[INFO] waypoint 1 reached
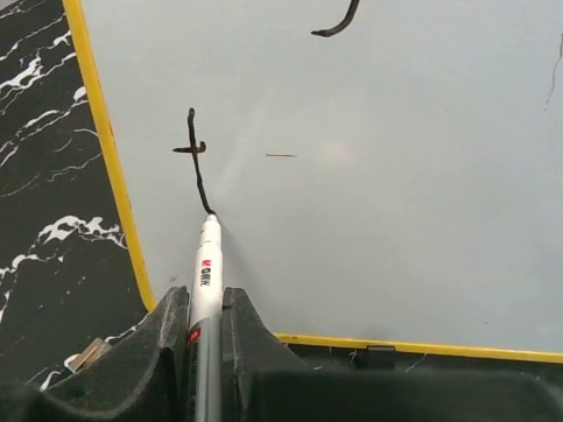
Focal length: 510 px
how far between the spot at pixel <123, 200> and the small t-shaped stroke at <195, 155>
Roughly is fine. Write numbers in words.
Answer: Four centimetres
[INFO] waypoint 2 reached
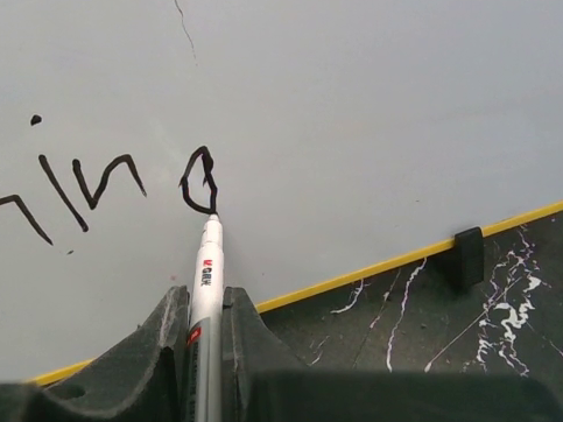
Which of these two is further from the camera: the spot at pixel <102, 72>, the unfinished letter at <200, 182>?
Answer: The unfinished letter at <200, 182>
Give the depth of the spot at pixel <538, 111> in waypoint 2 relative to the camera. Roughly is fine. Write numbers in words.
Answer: Twenty-three centimetres
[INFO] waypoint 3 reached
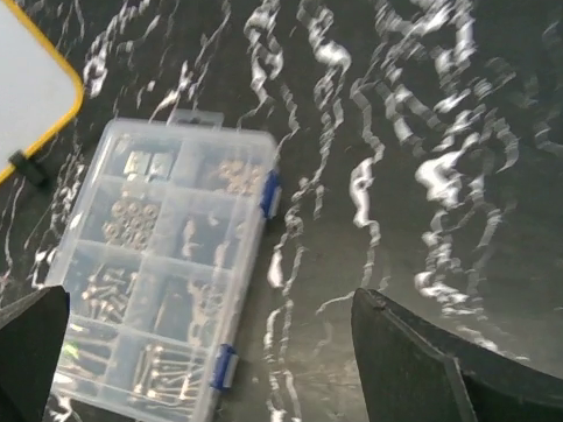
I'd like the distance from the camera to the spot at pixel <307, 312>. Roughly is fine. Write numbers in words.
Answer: Thirty-four centimetres
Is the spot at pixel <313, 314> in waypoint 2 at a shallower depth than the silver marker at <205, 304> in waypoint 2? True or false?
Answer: False
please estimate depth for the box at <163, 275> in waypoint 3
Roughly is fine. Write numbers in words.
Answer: Thirty-three centimetres
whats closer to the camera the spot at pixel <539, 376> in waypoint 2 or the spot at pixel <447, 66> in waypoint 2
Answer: The spot at pixel <447, 66> in waypoint 2
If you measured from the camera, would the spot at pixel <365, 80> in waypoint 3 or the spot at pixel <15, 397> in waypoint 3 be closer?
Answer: The spot at pixel <15, 397> in waypoint 3
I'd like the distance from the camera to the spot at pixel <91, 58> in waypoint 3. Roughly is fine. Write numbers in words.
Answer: Forty-seven centimetres
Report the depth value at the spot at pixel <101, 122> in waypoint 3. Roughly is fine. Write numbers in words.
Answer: Forty-four centimetres
